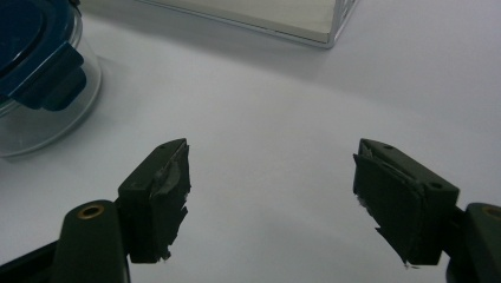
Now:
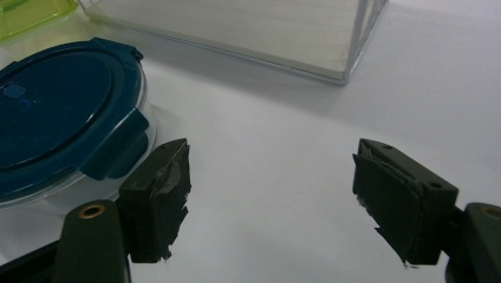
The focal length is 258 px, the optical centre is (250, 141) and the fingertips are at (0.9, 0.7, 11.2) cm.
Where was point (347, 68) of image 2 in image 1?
[333, 30]
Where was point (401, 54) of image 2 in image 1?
[390, 16]
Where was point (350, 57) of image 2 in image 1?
[335, 17]
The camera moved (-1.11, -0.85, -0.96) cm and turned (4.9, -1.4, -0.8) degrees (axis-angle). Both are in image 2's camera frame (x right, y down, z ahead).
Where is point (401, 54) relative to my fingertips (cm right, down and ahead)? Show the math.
In image 1: (390, 16)
Lens distortion: small, but the shift is too small to rely on once the turn is undone
Depth by eye: about 25.5 cm
Right of the camera: about 15.1 cm
Down from the camera: about -8.7 cm
Offset = (right, down, depth) - fingertips = (15.1, -8.7, 25.5) - (0.9, 0.7, 11.2) = (14.2, -9.4, 14.3) cm
Between the fingers? no
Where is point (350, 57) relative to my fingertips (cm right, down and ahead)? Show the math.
In image 1: (335, 17)
Lens distortion: small
Corrected for the turn = (335, 17) rotated by (-4.9, 1.4, 0.8) degrees = (340, 43)
Parallax in y = 43 - 57 = -14 px
Pixels from centre = 43 - 141 = -98 px
Depth = (focal length * move down - pixels from centre * move ahead) / parallax = (258 * (-0.85) - (-98) * (-0.96)) / (-14) = (-219.3 - 94.08) / (-14) = -313.38 / (-14) = 22.4 cm
Right of the camera: about 8.8 cm
Down from the camera: about -7.4 cm
Offset = (right, down, depth) - fingertips = (8.8, -7.4, 22.4) - (0.9, 0.7, 11.2) = (7.9, -8.1, 11.2) cm
Between the fingers? no
